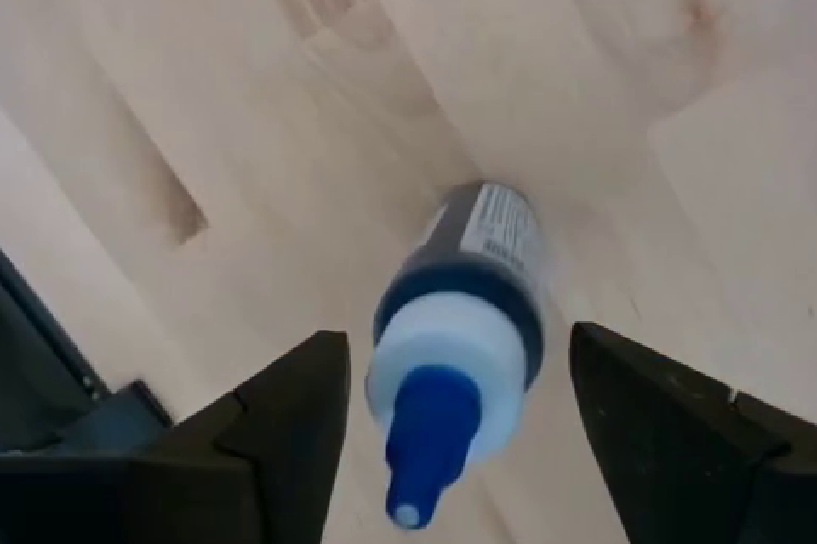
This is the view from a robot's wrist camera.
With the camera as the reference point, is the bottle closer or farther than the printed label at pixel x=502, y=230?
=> Closer
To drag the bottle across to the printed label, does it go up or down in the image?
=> Up
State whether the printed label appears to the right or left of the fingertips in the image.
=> Right
